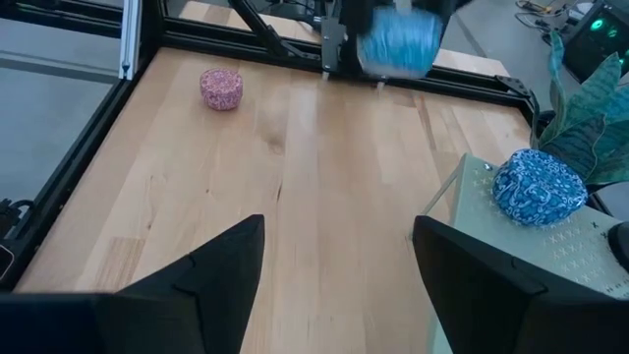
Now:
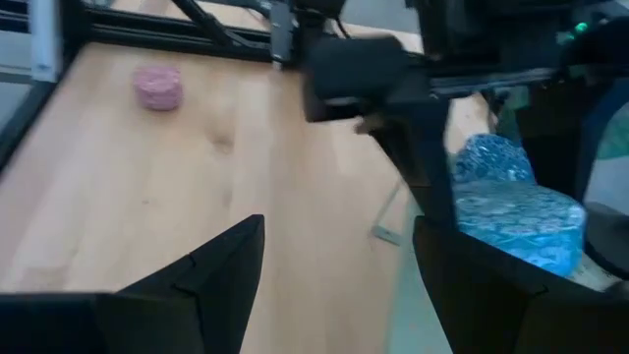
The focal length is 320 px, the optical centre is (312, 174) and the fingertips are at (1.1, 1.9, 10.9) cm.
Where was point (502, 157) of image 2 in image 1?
[546, 172]
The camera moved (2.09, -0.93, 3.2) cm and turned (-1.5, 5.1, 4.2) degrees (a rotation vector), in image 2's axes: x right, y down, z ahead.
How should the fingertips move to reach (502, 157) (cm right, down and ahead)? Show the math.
In image 1: (546, 172)
Lens distortion: small
With the camera's turn undone = (546, 172) rotated by (1.5, -5.1, -4.2) degrees = (504, 149)
Disparity in y = 149 - 157 = -8 px, too small to triangulate
Estimated depth ≈ 23.8 cm
Right of the camera = (x - centre x) * depth / focal length = (502 - 312) * 23.8 / 320 = 14.1 cm
Down from the camera = (y - centre y) * depth / focal length = (157 - 174) * 23.8 / 320 = -1.3 cm
From the fingertips = (right, down, depth) - fingertips = (14.1, -1.3, 23.8) - (1.1, 1.9, 10.9) = (13.0, -3.2, 12.9) cm
Between the fingers? no
